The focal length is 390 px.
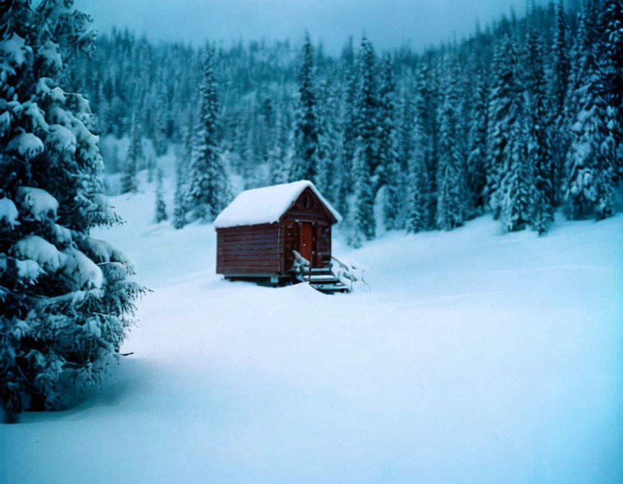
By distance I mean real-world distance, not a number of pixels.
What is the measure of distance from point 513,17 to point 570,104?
19.7 metres

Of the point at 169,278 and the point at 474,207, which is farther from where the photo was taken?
the point at 474,207

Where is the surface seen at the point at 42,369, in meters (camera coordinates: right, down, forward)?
(-3.98, 1.88, 5.70)

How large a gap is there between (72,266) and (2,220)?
3.69ft

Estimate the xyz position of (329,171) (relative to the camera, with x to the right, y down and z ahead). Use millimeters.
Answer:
(1792, -7204, 39156)

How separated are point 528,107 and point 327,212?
19590mm

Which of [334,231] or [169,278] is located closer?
[169,278]

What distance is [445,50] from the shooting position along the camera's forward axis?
58469mm

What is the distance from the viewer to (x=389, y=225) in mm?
38250

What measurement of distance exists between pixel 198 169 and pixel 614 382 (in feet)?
120

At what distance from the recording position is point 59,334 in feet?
19.5

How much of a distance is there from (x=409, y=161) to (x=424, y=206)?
345 inches

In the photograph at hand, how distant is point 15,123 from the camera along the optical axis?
5879mm

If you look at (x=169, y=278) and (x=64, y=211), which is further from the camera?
(x=169, y=278)

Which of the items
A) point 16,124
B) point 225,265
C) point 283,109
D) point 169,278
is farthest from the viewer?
point 283,109

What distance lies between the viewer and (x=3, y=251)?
5.86 meters

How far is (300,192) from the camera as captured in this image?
19.3m

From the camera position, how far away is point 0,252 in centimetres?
578

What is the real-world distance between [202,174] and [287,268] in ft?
72.2

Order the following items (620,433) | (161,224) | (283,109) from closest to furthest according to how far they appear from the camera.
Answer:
(620,433), (161,224), (283,109)

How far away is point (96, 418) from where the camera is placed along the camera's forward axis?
553 cm

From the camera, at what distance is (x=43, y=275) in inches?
245

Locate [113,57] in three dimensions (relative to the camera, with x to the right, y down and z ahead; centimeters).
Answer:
(-1995, -1857, 3891)
